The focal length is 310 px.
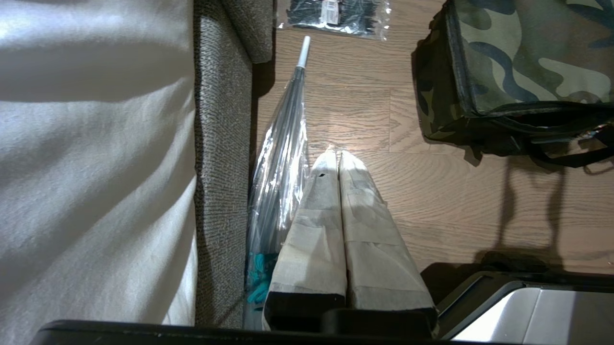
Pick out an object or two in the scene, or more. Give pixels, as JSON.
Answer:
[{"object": "clear plastic-wrapped umbrella", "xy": [282, 138]}]

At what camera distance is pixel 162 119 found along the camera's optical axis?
0.225 meters

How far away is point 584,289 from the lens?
34.6 centimetres

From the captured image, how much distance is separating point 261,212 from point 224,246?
7.18 inches

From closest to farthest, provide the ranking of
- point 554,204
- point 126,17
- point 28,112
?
1. point 28,112
2. point 126,17
3. point 554,204

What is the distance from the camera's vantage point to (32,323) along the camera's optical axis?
0.128m

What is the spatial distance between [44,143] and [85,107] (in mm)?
30

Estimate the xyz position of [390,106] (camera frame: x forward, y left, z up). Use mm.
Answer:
(626, -168, 144)

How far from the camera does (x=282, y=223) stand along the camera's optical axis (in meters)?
0.545

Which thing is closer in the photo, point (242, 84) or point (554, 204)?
point (242, 84)

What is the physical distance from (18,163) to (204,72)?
21.5 cm

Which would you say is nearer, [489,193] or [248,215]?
[248,215]

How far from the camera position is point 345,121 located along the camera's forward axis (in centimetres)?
62.6

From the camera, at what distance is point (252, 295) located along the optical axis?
51.7cm

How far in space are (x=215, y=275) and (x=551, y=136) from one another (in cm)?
54.6

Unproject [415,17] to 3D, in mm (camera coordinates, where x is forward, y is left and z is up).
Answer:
(637, -224, 333)

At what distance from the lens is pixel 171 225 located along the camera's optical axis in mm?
240

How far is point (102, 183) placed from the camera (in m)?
0.163
